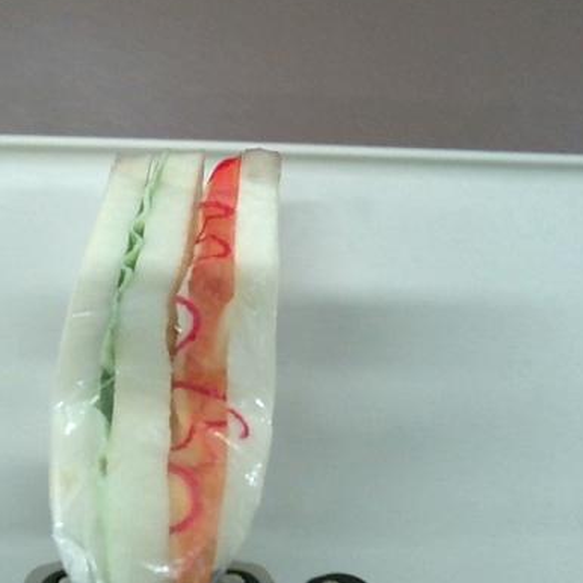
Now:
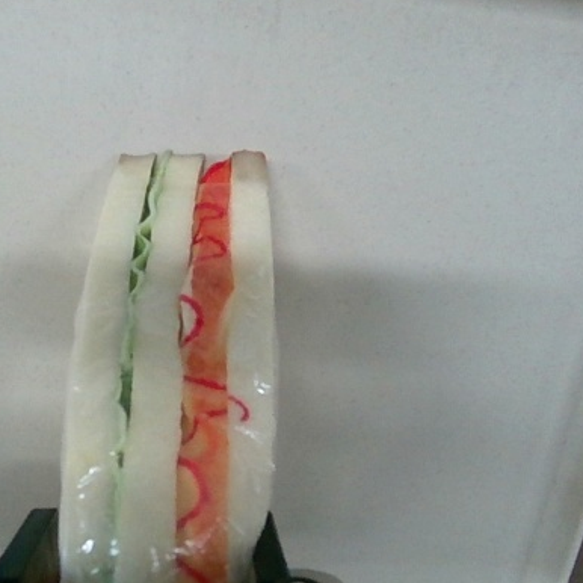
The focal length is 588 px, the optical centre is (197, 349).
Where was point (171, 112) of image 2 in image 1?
[295, 274]
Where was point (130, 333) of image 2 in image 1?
moved
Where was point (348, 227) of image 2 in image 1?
[432, 346]
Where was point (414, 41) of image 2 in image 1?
[475, 209]
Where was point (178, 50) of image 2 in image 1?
[299, 231]
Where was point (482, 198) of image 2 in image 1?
[536, 317]
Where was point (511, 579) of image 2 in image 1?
out of view
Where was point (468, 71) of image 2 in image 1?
[518, 226]
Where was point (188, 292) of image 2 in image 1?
moved
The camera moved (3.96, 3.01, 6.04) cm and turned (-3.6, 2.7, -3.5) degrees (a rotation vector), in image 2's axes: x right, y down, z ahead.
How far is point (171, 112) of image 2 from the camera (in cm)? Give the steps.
In image 1: (295, 274)
Lens distortion: small
With the camera's turn undone = (295, 274) rotated by (3.6, -2.7, 3.5) degrees = (273, 242)
Disparity in y = 242 - 112 = 130 px
Pixels from centre = 242 - 349 = -107 px
Depth = (focal length · move down - pixels from centre · move ahead) / disparity = (588 · 3.01 - (-107) · 6.04) / 130 = (1769.88 - (-646.28)) / 130 = 2416.16 / 130 = 18.6 cm
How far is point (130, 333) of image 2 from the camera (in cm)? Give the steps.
In image 1: it moved, so can't triangulate
Depth ≈ 14.1 cm
